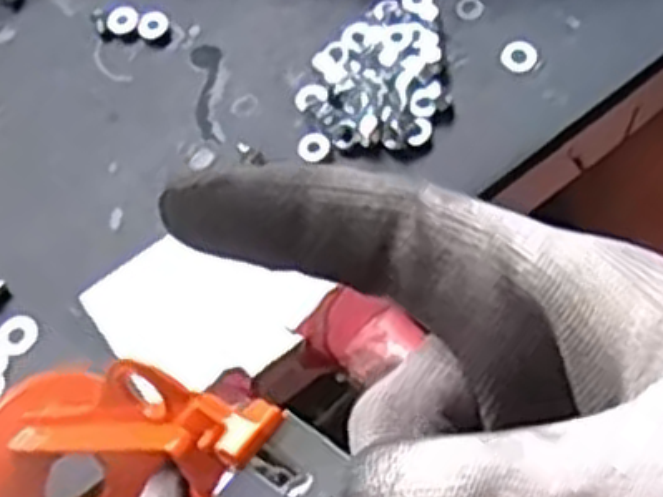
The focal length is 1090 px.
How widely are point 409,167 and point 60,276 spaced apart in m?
0.119

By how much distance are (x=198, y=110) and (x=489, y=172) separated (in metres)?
0.105

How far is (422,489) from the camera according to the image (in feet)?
0.564

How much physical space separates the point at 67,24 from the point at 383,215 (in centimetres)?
25.9

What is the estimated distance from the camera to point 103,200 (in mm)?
382

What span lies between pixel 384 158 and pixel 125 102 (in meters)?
0.097

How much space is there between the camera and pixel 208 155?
0.381 metres

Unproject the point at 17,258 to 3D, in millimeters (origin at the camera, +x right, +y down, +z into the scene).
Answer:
(-101, 3, 378)

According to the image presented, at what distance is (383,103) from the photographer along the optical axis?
0.367 m

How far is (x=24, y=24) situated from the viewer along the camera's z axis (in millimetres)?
423

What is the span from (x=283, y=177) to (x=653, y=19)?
0.228 meters

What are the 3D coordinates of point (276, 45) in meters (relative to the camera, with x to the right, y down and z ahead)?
(-0.019, -0.073, 0.395)

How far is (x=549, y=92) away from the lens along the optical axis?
369 mm

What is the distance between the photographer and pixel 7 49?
1.376 feet

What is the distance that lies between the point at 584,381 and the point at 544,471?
0.022 m

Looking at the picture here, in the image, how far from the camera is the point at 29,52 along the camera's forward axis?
417 mm

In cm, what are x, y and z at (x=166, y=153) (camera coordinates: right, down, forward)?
(-5.5, -3.3, 38.5)

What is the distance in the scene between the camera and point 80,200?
384mm
